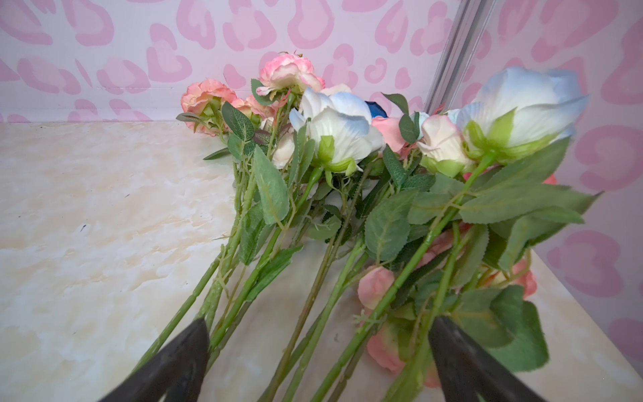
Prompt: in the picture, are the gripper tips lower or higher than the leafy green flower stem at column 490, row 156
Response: lower

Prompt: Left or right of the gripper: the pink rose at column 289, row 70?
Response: left

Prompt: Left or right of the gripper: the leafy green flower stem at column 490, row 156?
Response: right

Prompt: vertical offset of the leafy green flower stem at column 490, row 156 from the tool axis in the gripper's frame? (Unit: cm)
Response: 3.7 cm up

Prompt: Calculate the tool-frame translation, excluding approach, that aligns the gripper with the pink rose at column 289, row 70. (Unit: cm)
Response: 3.0 cm left, 9.7 cm up

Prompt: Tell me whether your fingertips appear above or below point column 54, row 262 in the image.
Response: below

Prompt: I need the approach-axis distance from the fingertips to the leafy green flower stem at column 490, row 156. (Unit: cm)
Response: about 11.1 cm

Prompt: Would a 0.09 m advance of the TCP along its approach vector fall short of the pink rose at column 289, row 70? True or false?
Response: true

